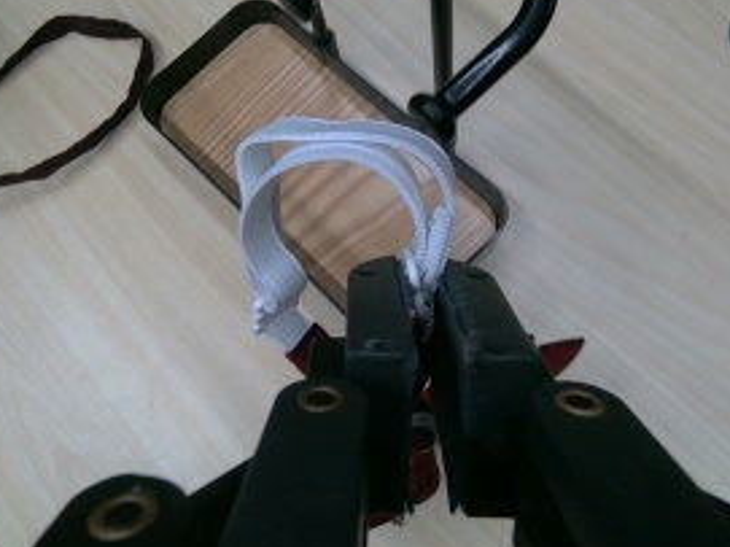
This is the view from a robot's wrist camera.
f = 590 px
The picture puts the white elastic strap seen at [338, 187] at a depth of 0.322m.
Seen from the camera, point [211, 359] lies at a depth of 0.316m.
The black hook rack seen at [443, 20] lies at roughly 0.203m from the camera.
